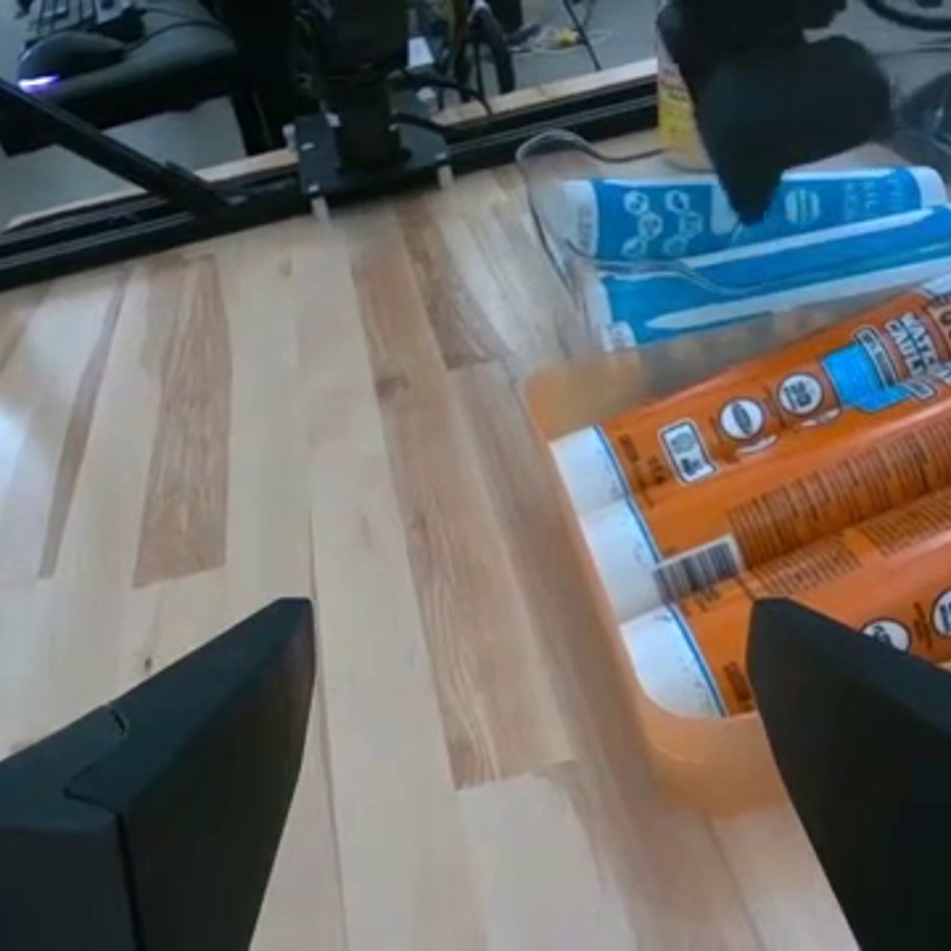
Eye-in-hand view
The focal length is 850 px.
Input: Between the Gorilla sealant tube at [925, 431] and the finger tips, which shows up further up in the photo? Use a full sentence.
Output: In the photo, the Gorilla sealant tube at [925, 431] appears further up.
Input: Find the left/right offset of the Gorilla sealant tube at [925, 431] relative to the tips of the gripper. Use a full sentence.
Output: The lateral move that lines the hand up with the Gorilla sealant tube at [925, 431] is 15.2 cm right.
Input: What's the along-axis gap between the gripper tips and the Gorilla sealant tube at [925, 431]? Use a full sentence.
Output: Measured along the approach axis, the fingertips are short of the Gorilla sealant tube at [925, 431] by 17.9 cm.
